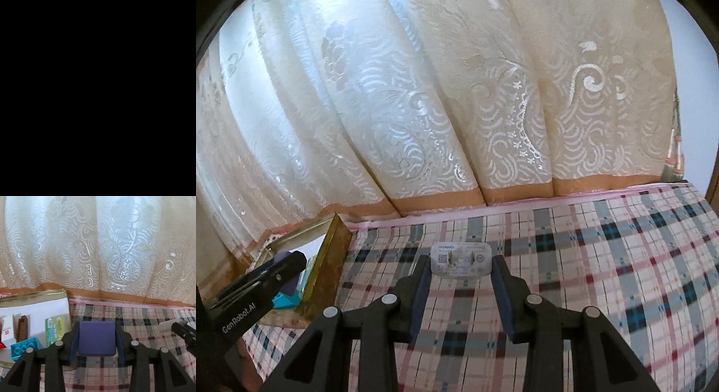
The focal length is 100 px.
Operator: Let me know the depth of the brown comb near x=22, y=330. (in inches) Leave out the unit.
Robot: 6.9
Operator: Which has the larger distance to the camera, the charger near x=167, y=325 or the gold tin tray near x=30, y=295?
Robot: gold tin tray
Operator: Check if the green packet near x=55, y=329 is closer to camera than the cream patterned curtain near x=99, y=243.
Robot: yes
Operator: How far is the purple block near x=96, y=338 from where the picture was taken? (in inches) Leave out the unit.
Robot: 3.8
